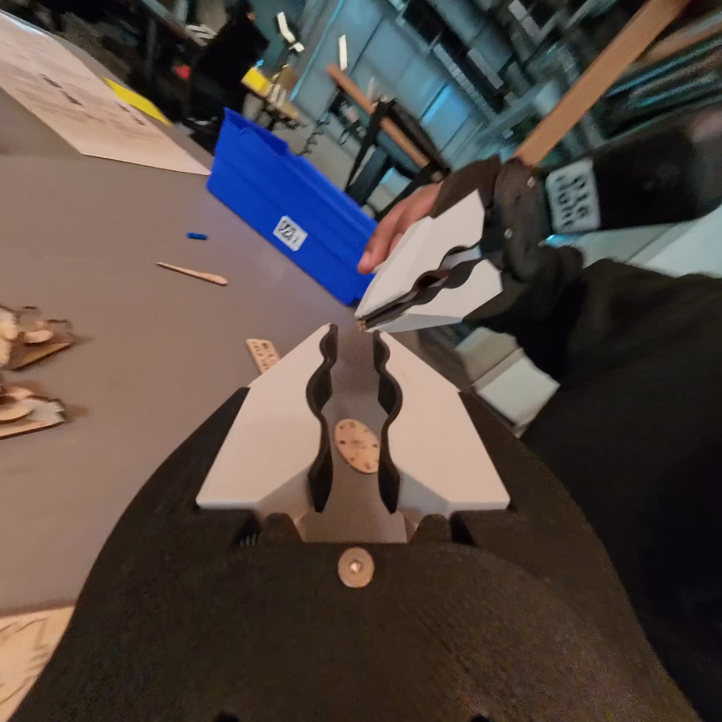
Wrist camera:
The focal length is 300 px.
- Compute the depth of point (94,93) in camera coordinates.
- 0.409 m
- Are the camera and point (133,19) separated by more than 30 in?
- yes
